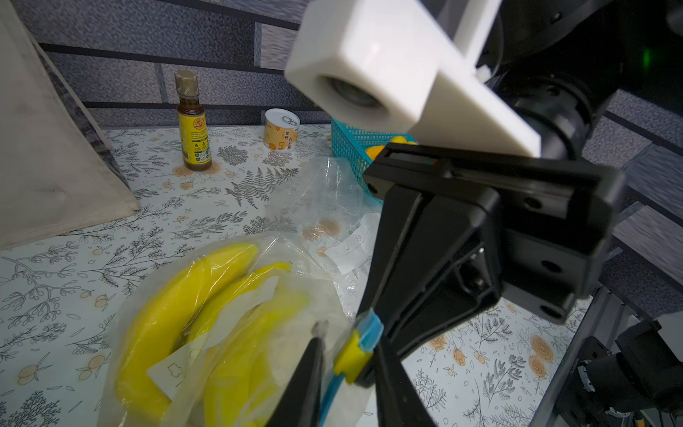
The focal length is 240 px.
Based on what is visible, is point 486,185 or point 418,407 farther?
point 486,185

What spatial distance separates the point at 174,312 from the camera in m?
0.205

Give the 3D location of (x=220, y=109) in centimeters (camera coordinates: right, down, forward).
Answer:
(-29.1, -22.3, 56.0)

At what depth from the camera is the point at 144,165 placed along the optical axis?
410 millimetres

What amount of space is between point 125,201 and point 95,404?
22.7cm

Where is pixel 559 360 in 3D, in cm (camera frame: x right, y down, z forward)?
(35.6, 23.1, 39.8)

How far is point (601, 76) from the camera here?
114mm

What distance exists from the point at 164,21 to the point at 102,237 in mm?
359

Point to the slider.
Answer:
[349,360]

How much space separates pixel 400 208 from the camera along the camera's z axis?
112 millimetres

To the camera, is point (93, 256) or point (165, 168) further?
point (165, 168)

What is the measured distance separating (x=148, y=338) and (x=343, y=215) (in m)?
0.338

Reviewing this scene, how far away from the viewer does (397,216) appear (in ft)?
0.369

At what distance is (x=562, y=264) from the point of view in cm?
9.1

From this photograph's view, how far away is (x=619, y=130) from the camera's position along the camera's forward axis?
50.8cm

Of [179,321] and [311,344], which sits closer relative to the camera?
[311,344]

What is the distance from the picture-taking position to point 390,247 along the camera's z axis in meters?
0.108

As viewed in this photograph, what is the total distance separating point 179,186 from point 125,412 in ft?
1.051
